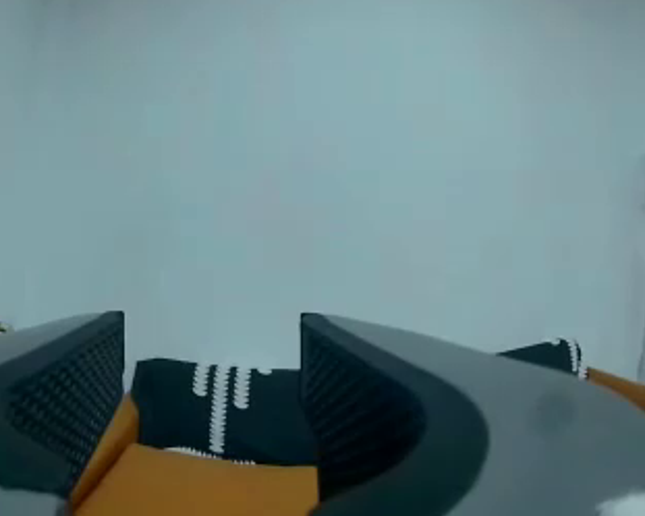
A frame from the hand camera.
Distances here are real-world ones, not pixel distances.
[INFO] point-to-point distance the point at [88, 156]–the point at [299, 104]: 85 cm
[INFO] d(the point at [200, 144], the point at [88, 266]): 63 cm
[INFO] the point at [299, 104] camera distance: 101 cm
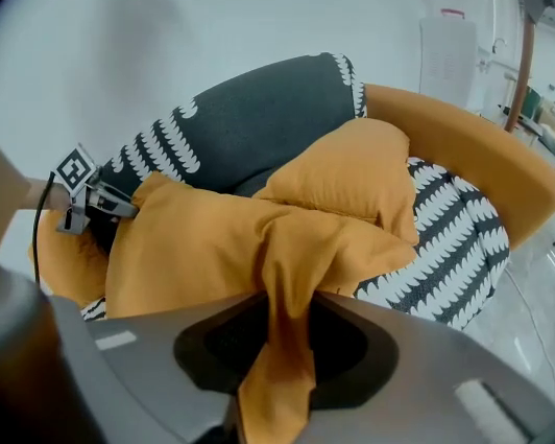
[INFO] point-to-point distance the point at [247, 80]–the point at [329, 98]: 23 cm
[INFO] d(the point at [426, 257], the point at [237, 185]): 46 cm
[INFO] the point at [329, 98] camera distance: 36 cm
